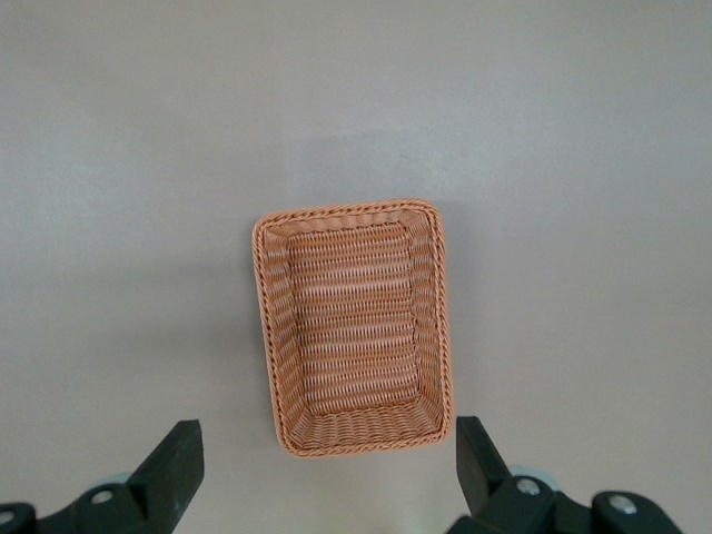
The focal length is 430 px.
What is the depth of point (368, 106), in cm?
58.6
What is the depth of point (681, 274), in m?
0.626
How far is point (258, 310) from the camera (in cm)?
62.5
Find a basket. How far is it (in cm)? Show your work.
Pixel: (349, 275)
Opposite edges: (344, 204), (369, 451)
Size in the image = sqrt((369 - 344)^2 + (451 - 204)^2) = 248 px
Actual size ≈ 34.2 cm
Depth = focal length * actual size / size in the image = 430 * 34.2 / 248 = 59.3 cm
